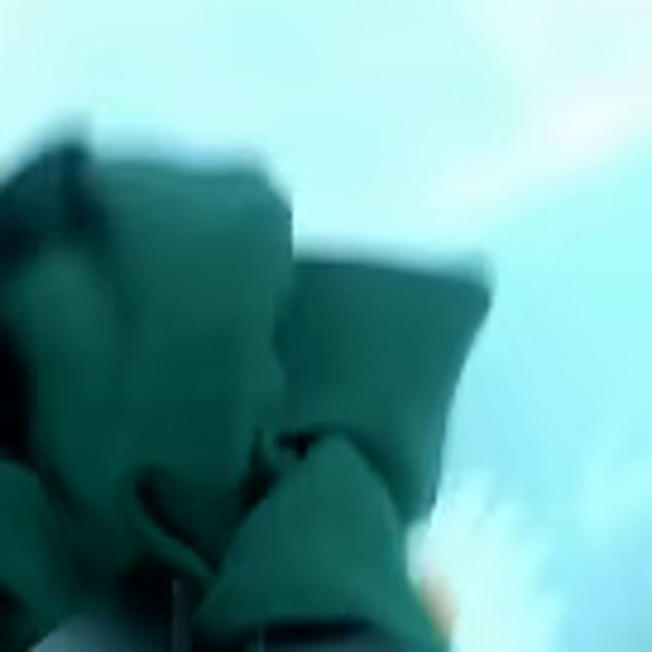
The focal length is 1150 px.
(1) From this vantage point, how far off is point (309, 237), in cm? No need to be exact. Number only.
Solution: 49
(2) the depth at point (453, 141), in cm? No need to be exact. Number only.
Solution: 53
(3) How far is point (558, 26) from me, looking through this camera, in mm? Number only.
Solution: 575
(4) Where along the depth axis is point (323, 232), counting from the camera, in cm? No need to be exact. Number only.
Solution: 49
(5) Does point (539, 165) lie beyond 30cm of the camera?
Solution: Yep
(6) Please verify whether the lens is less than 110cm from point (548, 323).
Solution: Yep
